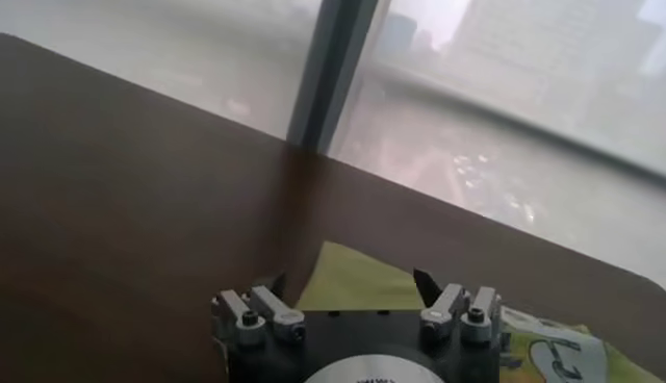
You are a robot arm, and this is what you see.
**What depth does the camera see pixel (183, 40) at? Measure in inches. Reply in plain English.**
I'd say 28.9 in.

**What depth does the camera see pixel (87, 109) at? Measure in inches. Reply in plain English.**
I'd say 23.3 in.

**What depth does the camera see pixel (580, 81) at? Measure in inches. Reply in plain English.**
I'd say 26.4 in.

